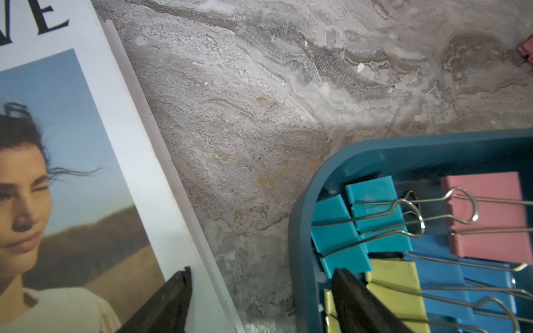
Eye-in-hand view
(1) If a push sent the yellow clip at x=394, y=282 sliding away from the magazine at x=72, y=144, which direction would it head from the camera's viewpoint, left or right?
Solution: right
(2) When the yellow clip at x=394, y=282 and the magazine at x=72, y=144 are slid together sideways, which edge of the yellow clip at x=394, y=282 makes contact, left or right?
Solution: left
